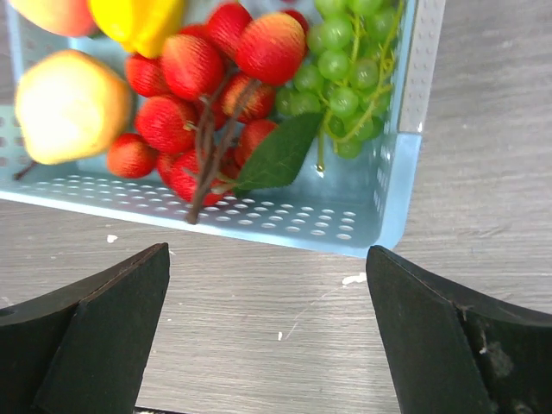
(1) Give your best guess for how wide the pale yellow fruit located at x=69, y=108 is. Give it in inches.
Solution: 3.2
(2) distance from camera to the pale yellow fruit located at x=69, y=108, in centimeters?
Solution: 23.0
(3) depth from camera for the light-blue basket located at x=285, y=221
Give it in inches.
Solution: 8.3
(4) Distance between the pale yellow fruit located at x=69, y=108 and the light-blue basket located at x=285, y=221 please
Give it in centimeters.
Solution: 16.7
